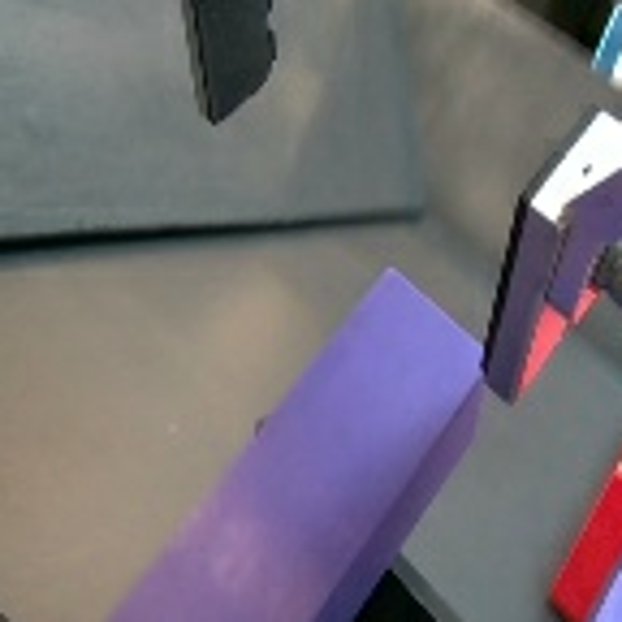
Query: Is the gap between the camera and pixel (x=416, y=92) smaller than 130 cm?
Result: Yes.
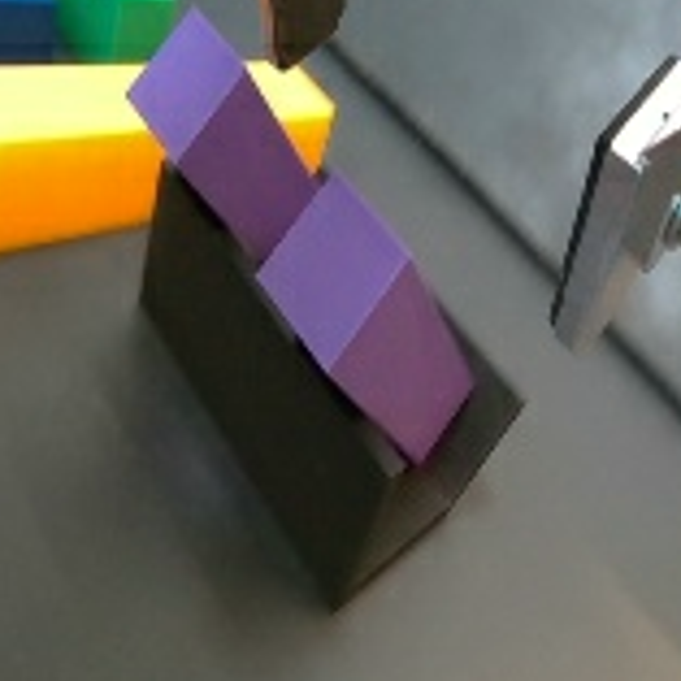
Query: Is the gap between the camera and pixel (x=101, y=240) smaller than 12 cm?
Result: No.
